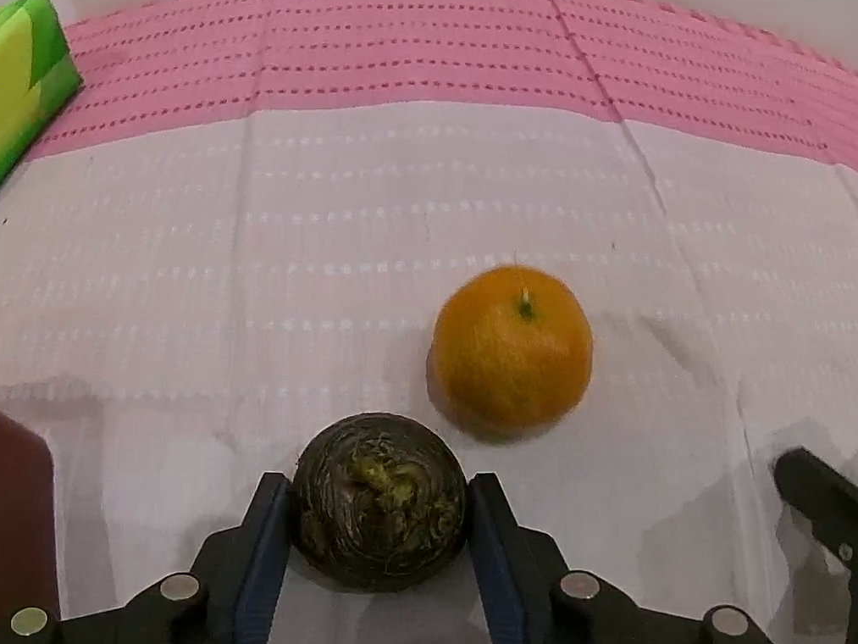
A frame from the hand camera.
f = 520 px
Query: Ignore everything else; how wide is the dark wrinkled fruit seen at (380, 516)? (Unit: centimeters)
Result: 3.8
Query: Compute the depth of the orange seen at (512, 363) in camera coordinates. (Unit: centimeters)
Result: 10.9
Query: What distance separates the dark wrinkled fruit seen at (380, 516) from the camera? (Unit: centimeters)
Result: 9.9
